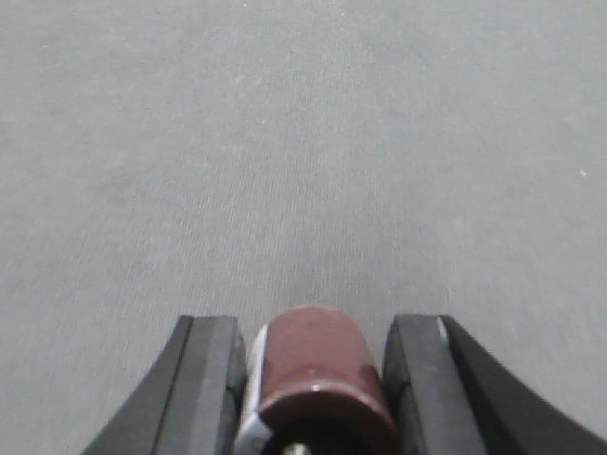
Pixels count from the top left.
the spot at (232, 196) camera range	0.371 m
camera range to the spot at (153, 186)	0.375 m
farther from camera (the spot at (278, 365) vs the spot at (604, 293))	the spot at (604, 293)
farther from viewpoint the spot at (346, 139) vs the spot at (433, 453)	the spot at (346, 139)
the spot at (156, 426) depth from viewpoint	0.083 m
